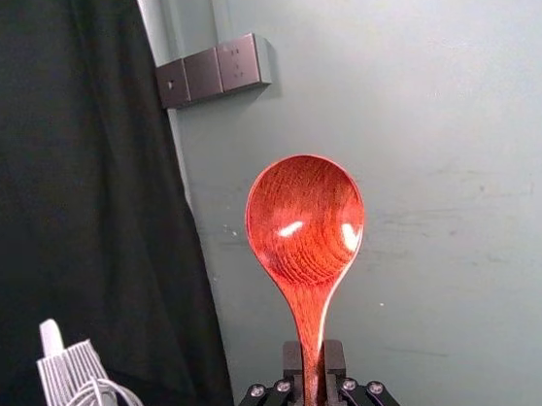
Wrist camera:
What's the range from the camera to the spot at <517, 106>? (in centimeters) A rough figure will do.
53 cm
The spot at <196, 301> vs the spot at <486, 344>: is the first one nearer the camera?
no
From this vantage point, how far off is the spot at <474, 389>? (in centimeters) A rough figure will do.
64 cm
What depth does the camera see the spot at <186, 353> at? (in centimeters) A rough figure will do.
91 cm
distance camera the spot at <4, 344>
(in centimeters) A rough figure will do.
69 cm
